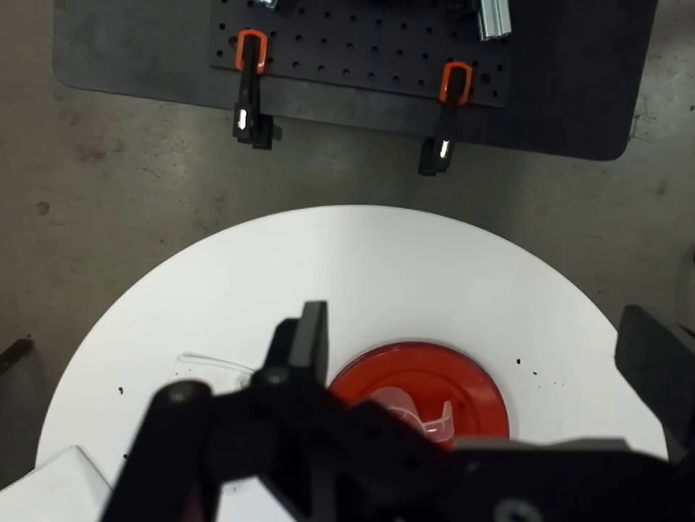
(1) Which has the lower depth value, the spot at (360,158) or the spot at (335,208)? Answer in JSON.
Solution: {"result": "spot at (335,208)"}
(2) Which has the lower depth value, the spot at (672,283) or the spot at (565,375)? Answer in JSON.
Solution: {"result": "spot at (565,375)"}
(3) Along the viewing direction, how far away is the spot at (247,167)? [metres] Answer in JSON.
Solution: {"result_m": 1.46}
